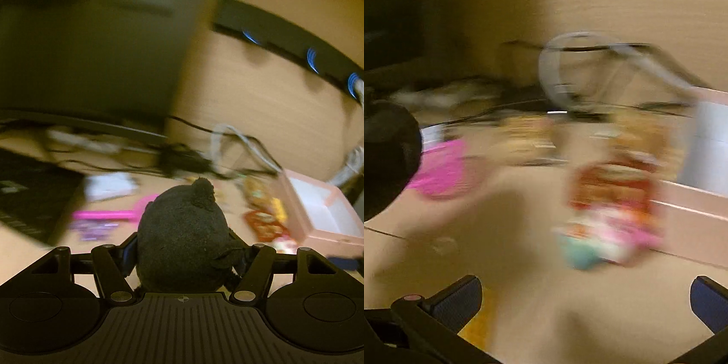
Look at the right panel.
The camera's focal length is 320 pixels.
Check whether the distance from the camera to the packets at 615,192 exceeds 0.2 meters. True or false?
True.

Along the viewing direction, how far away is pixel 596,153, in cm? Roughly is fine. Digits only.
34

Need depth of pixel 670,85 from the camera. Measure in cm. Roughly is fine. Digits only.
38

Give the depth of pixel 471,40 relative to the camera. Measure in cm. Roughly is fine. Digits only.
49

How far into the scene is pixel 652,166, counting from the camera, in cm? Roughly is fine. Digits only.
29

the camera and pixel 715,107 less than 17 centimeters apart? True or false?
False.

